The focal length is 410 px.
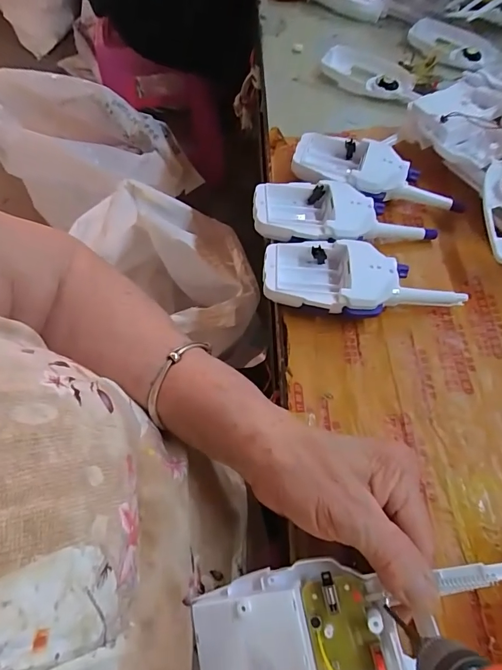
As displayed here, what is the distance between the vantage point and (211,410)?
0.238 metres

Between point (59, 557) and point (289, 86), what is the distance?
0.566m

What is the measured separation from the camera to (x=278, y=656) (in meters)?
0.199

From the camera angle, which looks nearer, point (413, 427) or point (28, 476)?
point (28, 476)

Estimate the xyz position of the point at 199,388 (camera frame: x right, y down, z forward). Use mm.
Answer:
(-31, 32, 244)

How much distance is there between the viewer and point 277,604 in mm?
206

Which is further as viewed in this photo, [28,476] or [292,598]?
[292,598]

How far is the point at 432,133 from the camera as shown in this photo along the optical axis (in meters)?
0.399

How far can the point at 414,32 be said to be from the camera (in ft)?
1.784

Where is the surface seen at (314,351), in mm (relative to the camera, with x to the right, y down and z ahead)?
(52, 13, 330)

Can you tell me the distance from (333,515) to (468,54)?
595 mm

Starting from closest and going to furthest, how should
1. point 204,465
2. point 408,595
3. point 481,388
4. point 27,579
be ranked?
1. point 27,579
2. point 408,595
3. point 204,465
4. point 481,388

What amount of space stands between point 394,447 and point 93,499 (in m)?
0.150

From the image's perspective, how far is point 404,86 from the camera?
0.489m

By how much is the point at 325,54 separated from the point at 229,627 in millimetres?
593

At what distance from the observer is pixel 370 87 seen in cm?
49.3

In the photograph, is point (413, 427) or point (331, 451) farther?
point (413, 427)

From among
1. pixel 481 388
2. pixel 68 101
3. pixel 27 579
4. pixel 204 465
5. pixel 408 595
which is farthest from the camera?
pixel 68 101

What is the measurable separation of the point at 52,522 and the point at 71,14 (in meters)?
2.331

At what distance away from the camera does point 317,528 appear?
0.658 feet

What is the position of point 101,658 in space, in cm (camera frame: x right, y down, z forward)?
(-5.5, 11.9, 14.9)

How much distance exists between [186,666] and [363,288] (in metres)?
0.261

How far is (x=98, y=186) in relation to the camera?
0.834 metres
